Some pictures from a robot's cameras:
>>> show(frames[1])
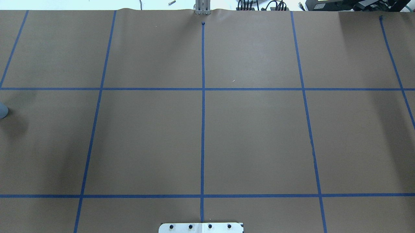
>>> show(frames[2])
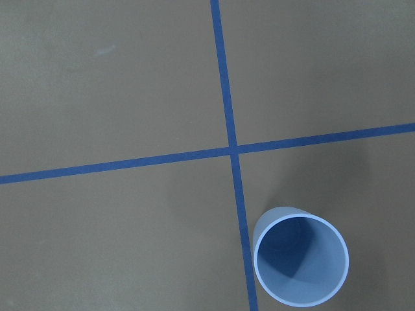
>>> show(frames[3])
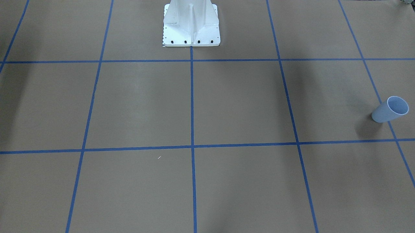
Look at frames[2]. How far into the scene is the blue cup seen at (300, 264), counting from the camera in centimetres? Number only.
32.1
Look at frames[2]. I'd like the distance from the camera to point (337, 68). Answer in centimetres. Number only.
35.4
